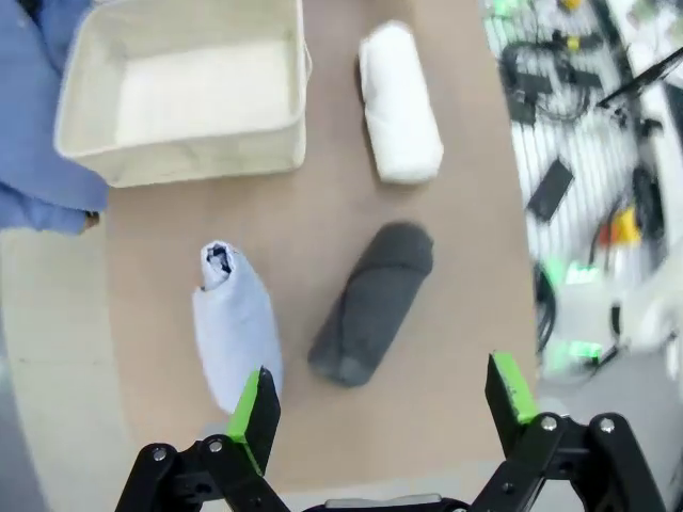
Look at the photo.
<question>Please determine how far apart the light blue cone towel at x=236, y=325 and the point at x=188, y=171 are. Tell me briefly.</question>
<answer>It comes to 0.228 meters.</answer>
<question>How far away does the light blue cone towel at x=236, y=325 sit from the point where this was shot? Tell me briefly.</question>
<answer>Approximately 0.328 meters.</answer>
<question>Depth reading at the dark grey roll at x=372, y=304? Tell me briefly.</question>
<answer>The dark grey roll at x=372, y=304 sits about 0.423 meters away.</answer>
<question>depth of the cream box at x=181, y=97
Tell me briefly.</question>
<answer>Roughly 0.482 meters from the viewpoint.</answer>
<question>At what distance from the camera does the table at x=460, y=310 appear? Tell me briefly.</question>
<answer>Its depth is about 0.508 meters.</answer>
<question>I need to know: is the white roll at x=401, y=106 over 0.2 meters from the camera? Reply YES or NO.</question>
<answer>YES</answer>
